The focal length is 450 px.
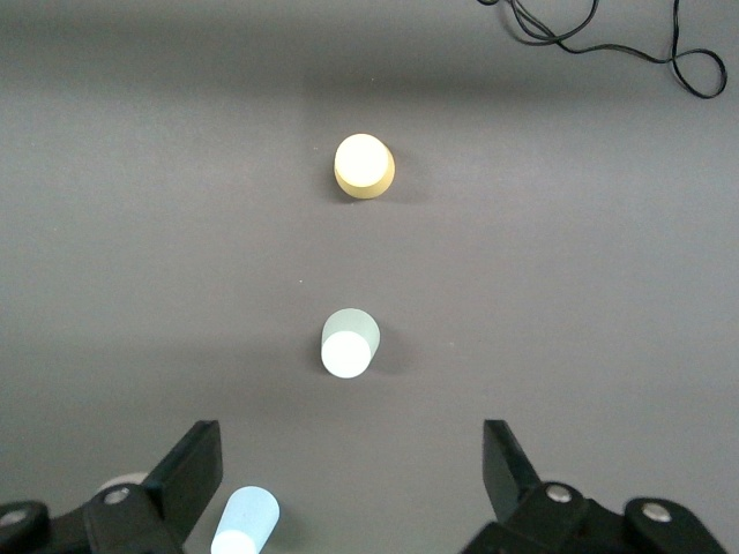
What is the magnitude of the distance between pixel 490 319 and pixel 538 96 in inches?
11.29

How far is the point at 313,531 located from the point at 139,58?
679 mm

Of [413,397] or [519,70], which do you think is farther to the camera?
[413,397]

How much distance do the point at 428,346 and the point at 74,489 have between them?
21.62 inches

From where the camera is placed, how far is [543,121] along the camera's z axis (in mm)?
554

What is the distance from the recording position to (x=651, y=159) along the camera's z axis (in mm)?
557

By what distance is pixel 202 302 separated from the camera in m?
0.596

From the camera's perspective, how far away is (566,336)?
1.940 feet

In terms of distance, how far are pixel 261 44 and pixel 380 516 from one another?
0.653 metres

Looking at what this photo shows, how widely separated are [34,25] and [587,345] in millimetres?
814

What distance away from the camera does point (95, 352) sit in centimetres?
60.8

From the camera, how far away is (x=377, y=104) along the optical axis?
556 mm

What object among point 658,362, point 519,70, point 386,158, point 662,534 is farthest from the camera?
point 658,362

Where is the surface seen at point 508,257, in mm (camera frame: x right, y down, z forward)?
(176, -27, 579)

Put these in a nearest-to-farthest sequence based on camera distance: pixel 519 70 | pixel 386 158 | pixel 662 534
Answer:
pixel 662 534 → pixel 386 158 → pixel 519 70

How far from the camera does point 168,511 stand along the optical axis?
11.4 cm

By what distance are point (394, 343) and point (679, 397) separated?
394 millimetres

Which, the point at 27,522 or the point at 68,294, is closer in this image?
the point at 27,522

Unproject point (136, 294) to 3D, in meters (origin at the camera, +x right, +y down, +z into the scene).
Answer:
(-0.316, 0.022, 0.596)

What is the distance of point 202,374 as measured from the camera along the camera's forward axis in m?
0.609

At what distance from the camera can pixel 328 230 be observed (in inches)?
22.77

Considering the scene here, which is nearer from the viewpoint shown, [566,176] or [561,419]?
[566,176]

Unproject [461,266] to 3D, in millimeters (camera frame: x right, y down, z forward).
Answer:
(115, -17, 581)
